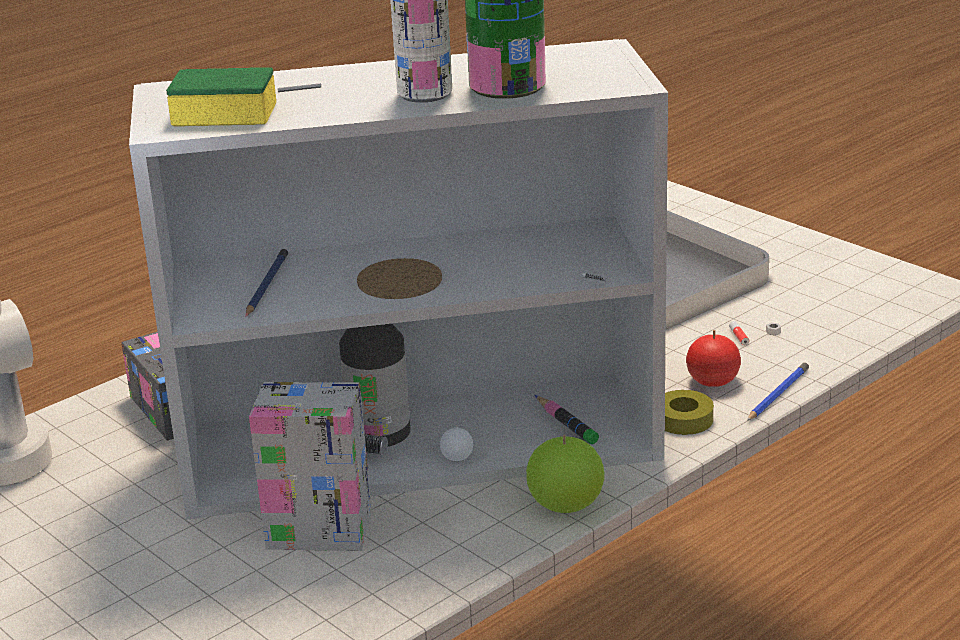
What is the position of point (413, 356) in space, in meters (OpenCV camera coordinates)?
(-0.074, 0.040, 1.812)

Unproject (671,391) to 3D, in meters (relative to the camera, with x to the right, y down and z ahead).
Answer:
(0.212, 0.079, 1.814)

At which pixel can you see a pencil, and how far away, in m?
(266, 281), 1.649 m

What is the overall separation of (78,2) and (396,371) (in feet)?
14.71

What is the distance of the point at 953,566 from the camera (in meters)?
2.67

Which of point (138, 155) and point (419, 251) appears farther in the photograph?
point (419, 251)

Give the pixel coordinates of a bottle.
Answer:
(378,378)

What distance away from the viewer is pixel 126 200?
4.19 metres

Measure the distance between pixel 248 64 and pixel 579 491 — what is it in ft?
12.27

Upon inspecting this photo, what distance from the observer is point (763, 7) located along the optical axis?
541.8 cm

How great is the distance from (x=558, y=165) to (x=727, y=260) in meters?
0.48

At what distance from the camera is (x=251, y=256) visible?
67.82 inches

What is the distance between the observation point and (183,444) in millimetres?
1625

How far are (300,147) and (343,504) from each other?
37.4 centimetres

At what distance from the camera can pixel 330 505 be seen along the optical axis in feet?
5.18

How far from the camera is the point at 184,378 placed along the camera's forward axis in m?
1.68

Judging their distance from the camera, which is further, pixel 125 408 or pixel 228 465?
pixel 125 408

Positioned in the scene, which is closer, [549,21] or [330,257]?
[330,257]

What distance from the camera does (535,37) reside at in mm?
1524
